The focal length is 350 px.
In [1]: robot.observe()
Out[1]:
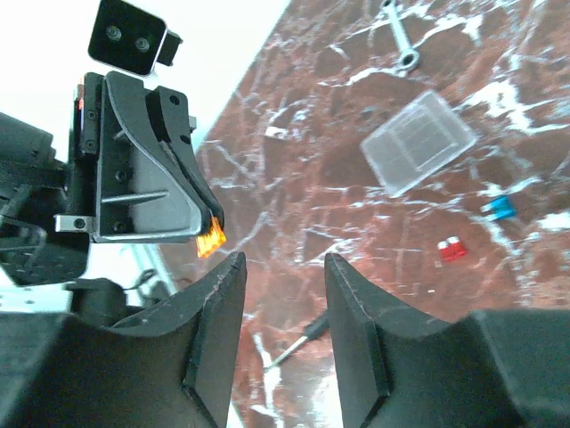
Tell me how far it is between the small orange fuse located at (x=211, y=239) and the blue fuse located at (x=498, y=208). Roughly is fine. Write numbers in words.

Twenty-three centimetres.

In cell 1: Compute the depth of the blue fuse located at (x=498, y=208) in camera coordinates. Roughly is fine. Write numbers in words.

Twenty-seven centimetres.

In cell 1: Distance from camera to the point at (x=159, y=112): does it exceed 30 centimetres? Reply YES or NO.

NO.

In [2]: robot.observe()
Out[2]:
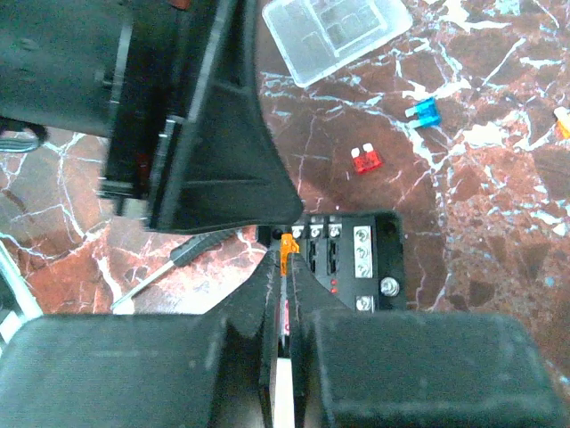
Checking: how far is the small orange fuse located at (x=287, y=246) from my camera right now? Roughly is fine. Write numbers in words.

Fifteen centimetres.

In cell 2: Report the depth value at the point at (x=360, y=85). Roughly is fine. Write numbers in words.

Twenty-five centimetres.

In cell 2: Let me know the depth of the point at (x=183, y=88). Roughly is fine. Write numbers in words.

Thirteen centimetres.

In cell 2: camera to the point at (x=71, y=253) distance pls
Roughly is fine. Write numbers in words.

Thirty-one centimetres.

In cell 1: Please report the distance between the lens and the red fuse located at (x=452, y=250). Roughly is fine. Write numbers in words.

Twenty-nine centimetres.

